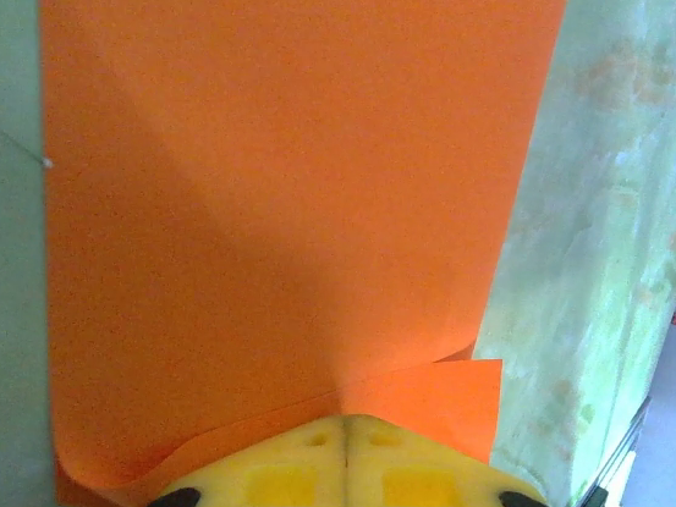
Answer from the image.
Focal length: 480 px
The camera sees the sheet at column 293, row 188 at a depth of 70 millimetres.
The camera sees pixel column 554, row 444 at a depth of 245 millimetres.
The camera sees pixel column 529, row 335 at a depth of 168 millimetres.
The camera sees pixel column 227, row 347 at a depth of 69 millimetres.
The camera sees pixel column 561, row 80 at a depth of 131 millimetres.
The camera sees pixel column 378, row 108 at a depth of 78 millimetres.
